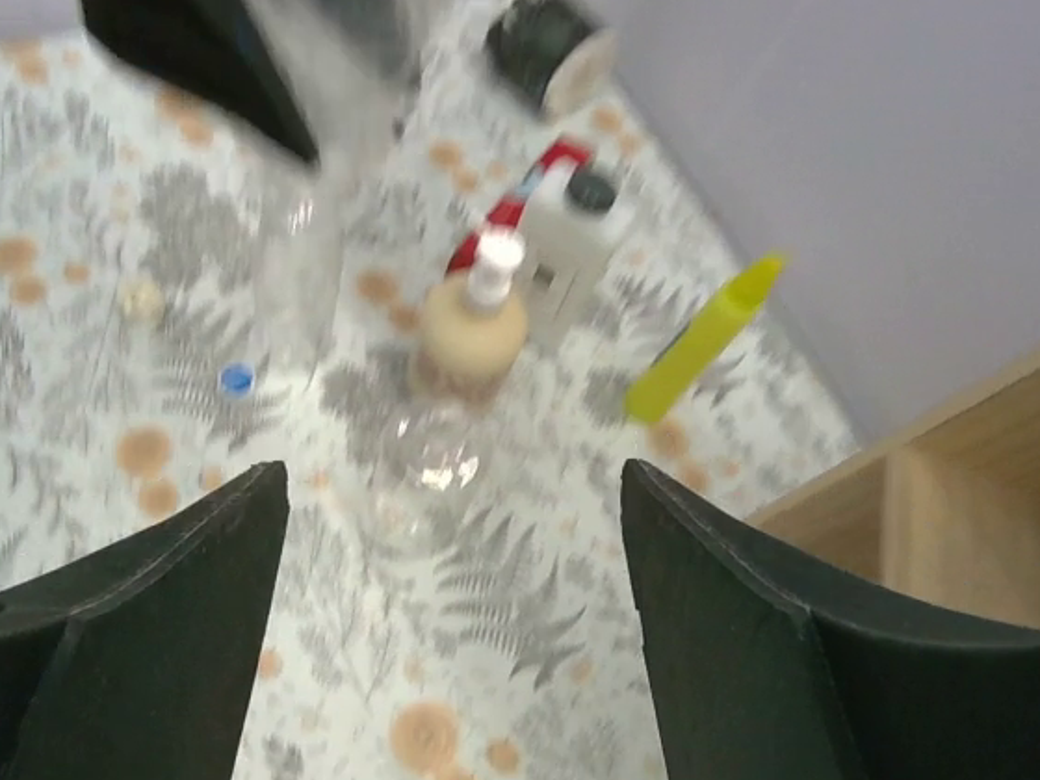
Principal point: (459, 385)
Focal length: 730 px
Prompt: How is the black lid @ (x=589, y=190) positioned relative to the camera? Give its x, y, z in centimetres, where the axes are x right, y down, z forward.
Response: (8.8, -13.2, 49.4)

